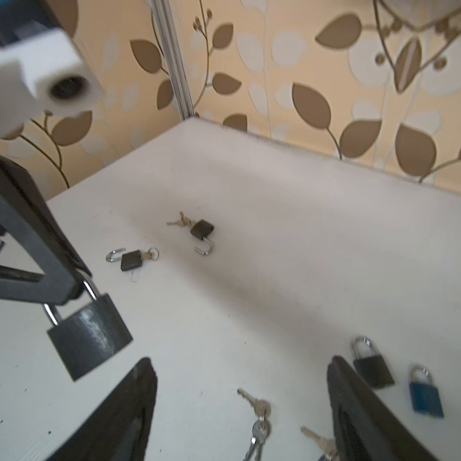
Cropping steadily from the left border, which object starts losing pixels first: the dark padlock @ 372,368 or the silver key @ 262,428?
the silver key
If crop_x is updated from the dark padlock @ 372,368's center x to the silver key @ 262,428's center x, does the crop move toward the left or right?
left
